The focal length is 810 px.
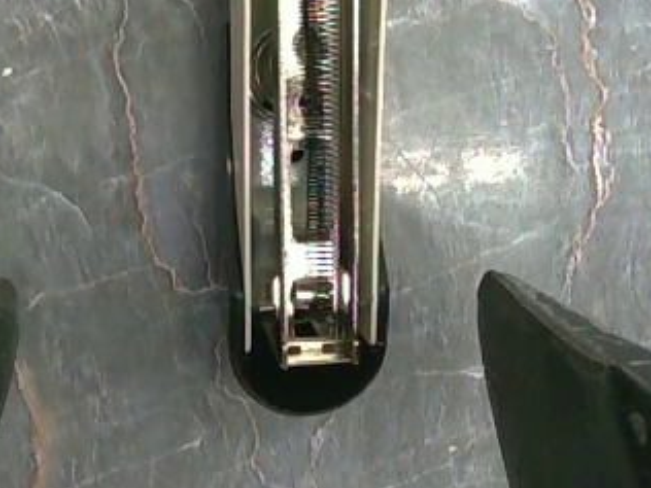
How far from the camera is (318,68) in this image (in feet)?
0.491

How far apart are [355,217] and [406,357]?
1.33 inches

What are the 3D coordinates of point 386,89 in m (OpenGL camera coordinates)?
(0.011, 0.030, -0.155)

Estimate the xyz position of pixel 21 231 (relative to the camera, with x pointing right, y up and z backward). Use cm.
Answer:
(-5.7, 0.2, -14.6)

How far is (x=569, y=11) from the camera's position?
0.524ft

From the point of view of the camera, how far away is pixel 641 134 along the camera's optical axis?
171 millimetres

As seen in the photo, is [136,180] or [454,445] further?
[454,445]

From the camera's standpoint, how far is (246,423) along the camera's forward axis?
16.8cm

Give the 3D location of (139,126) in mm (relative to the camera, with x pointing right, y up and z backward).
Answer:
(-35, 22, -146)

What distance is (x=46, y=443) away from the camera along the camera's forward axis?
159 millimetres

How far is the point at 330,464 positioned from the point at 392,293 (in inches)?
1.56

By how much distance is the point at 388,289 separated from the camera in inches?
6.56

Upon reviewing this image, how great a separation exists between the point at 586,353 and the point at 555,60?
75 mm

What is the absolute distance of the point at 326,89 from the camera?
0.496ft

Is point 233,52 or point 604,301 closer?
point 233,52

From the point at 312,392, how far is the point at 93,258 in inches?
2.03

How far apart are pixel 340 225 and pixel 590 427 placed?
0.219 feet

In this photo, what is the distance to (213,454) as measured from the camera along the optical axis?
168 mm

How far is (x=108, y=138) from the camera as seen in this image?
0.145 m

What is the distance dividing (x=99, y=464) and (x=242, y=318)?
0.042 meters

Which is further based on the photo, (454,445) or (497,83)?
(454,445)
